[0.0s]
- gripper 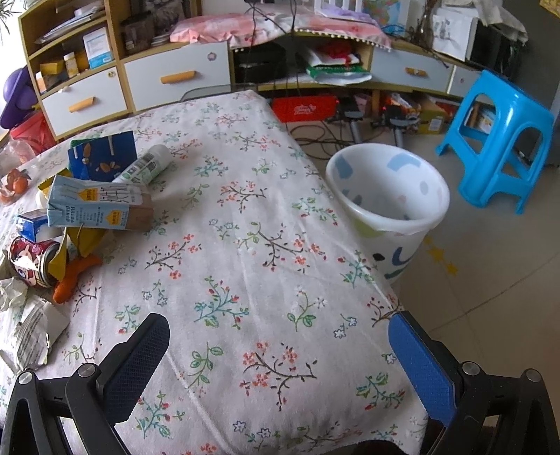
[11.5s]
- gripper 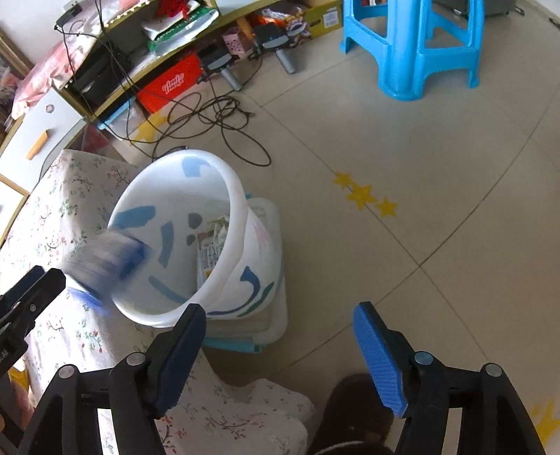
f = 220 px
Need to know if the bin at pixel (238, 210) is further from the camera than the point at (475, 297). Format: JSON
{"estimate": false}
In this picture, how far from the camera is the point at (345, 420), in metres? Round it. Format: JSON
{"estimate_m": 0.29}
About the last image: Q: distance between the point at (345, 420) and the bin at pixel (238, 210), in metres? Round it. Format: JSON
{"estimate_m": 0.36}
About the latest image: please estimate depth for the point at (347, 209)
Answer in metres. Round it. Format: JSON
{"estimate_m": 0.47}
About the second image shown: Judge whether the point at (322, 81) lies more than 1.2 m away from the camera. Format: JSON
{"estimate": false}
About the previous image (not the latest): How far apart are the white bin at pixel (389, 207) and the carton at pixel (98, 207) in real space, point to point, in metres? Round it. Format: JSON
{"estimate_m": 0.45}
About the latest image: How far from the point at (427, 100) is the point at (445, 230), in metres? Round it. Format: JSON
{"estimate_m": 0.38}
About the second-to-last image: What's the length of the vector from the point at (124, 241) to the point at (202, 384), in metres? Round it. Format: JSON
{"estimate_m": 0.17}
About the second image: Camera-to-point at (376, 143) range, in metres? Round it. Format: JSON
{"estimate_m": 0.50}
